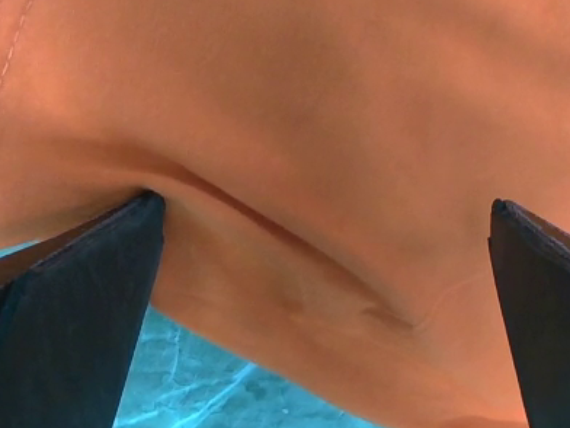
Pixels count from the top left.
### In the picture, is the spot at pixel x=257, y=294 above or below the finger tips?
below

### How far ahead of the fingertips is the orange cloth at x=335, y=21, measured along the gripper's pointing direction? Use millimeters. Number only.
36

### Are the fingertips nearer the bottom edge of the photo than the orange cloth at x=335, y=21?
yes

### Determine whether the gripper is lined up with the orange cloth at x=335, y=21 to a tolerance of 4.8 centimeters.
yes

